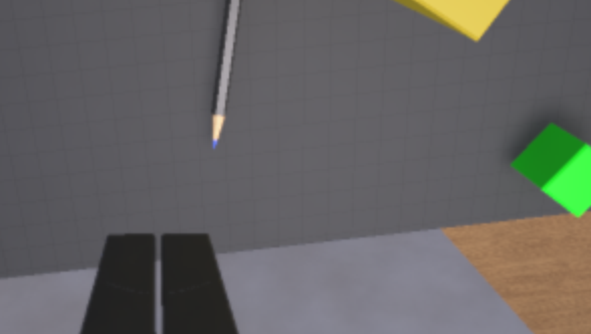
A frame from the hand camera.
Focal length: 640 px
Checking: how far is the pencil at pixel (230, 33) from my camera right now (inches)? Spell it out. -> twelve inches
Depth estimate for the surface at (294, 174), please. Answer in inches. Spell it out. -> fourteen inches
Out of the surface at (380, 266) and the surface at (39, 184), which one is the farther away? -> the surface at (380, 266)
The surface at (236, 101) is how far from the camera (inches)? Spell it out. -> thirteen inches
